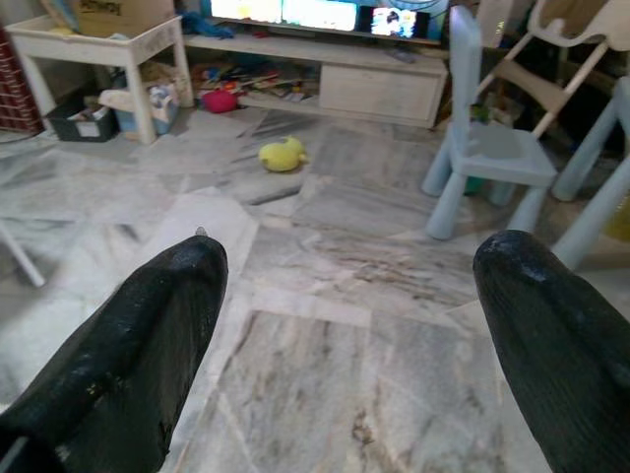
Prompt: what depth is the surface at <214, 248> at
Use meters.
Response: Somewhere near 0.097 m.

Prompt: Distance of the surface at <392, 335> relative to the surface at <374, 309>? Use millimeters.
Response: 86 mm

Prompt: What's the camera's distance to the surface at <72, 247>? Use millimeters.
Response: 1165 mm, roughly.

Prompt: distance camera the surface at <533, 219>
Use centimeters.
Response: Maybe 120.2 cm.

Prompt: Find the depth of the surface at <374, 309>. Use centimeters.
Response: Roughly 105.5 cm.

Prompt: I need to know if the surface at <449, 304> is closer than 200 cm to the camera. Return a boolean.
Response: true

